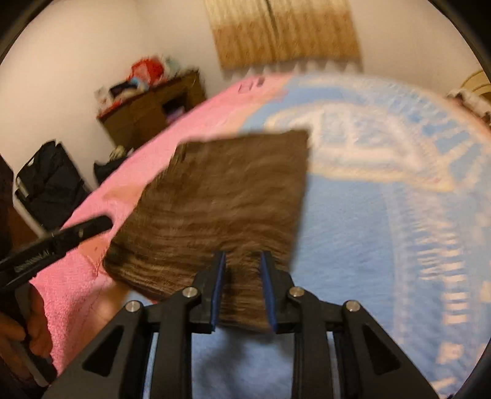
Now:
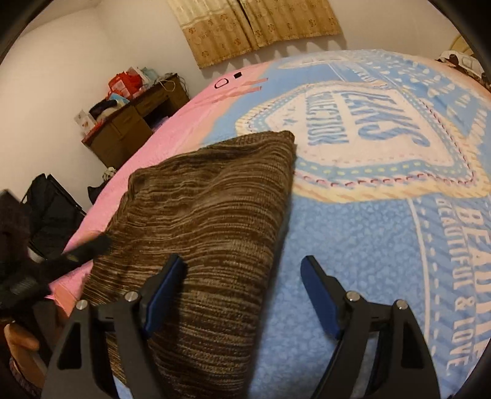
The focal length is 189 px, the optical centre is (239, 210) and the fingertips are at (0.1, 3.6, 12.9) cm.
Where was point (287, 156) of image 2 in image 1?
[305, 148]
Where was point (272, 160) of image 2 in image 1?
[293, 152]
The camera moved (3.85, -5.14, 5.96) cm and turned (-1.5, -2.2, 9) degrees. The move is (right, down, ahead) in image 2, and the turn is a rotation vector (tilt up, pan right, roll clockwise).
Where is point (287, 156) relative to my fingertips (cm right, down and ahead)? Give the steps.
Same point in image 1: (305, 148)
Lens distortion: too large to triangulate
Estimated depth ≈ 15.6 cm
Right of the camera ≈ 4.1 cm
Down from the camera ≈ -4.7 cm
From the fingertips = (right, down, depth) - fingertips = (4.1, -4.7, 15.6) - (0.1, 3.6, 12.9) = (4.0, -8.3, 2.7) cm
Between the fingers? no
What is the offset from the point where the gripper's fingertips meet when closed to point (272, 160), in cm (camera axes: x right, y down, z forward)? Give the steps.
Same point in image 1: (293, 152)
Lens distortion: too large to triangulate
Estimated depth ≈ 14.7 cm
Right of the camera ≈ 2.7 cm
Down from the camera ≈ -4.1 cm
From the fingertips = (right, down, depth) - fingertips = (2.7, -4.1, 14.7) - (0.1, 3.6, 12.9) = (2.6, -7.7, 1.8) cm
Between the fingers? no
